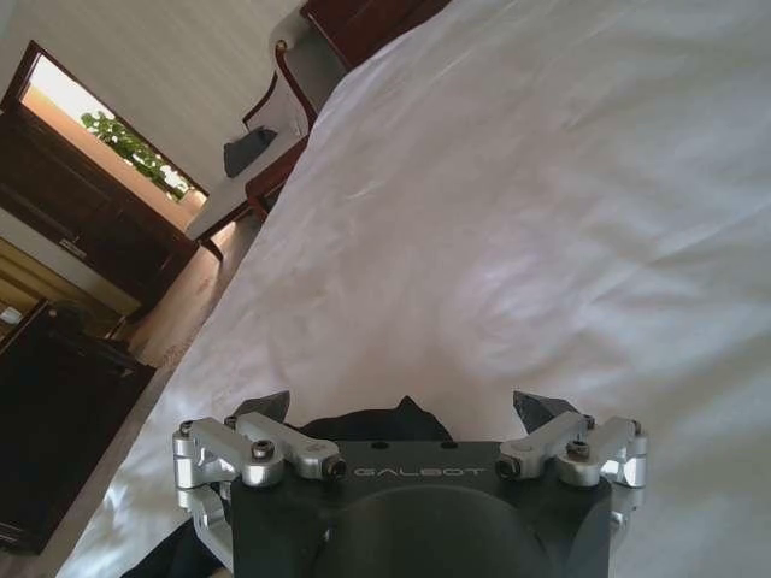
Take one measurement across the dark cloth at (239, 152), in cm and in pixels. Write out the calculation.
Actual size ≈ 44.3 cm
Edge pixels: (224, 166), (266, 129)
Size in pixels = √((266 − 224)² + (166 − 129)²) = 56 px
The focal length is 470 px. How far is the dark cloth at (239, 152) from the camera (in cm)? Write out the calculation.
Distance = focal length × actual size / size in pixels = 470 × 44.3 / 56 = 371.8 cm
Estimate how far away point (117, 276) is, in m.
4.430
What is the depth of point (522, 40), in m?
0.649
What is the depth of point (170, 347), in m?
3.323
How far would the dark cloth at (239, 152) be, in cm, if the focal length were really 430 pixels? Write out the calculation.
Distance = focal length × actual size / size in pixels = 430 × 44.3 / 56 = 340.2 cm
